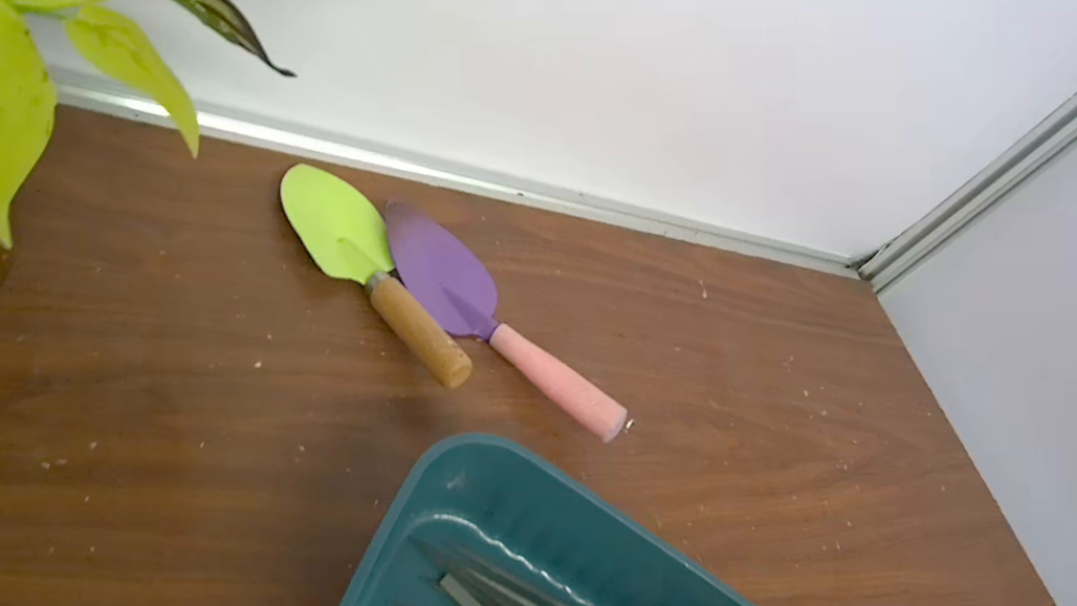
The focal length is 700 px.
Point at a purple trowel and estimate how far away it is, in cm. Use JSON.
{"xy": [448, 282], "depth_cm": 49.8}
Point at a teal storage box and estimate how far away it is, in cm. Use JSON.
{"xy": [484, 496], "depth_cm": 38.6}
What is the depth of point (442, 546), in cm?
38.4
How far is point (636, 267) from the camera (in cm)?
62.8
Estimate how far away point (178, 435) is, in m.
0.358
